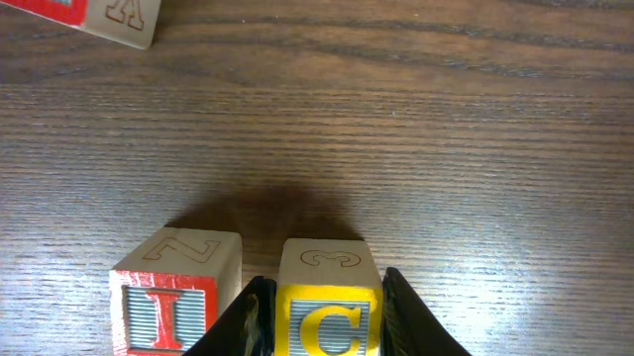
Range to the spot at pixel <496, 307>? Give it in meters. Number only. 0.122
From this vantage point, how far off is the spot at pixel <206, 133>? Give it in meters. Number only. 0.109
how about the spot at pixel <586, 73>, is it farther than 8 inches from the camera No
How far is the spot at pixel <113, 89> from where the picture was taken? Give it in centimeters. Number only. 10.6
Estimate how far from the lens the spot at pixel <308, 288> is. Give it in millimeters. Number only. 82
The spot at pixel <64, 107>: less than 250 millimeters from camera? Yes
